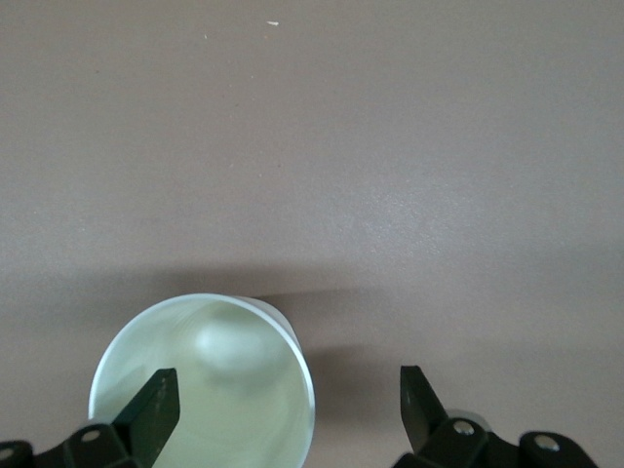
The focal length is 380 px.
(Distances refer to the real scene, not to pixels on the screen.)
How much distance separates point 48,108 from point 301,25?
0.495 feet

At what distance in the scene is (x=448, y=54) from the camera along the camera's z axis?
0.694 ft

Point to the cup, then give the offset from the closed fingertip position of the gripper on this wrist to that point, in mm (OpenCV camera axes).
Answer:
[210, 374], offset (-44, 13, 33)

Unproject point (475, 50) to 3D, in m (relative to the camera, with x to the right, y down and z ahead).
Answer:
(0.091, -0.105, 0.212)

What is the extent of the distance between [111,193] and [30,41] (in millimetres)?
100

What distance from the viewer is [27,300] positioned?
0.205 meters

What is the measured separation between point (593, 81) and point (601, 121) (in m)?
0.023

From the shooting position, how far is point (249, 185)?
208 millimetres

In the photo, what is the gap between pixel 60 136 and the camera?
0.210 metres

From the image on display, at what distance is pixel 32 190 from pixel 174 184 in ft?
0.262

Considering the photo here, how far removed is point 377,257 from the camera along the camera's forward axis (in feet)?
0.673

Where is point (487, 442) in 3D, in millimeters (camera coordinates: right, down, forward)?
(45, 54, 98)

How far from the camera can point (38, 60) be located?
21.3 centimetres

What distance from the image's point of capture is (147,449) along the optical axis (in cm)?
12.1

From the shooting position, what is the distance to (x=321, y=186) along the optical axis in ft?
0.681
